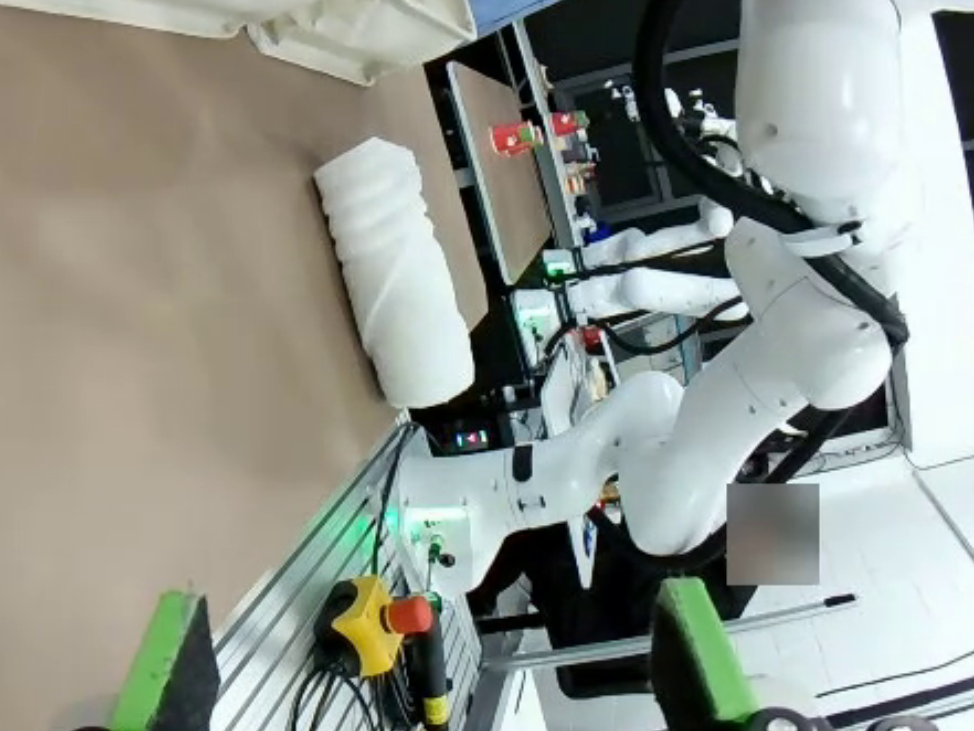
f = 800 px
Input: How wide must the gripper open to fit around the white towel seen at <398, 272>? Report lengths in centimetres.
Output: Approximately 8.0 cm.
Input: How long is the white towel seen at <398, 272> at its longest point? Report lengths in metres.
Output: Approximately 0.209 m.
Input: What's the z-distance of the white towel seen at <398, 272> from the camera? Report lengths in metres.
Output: Approximately 0.607 m.
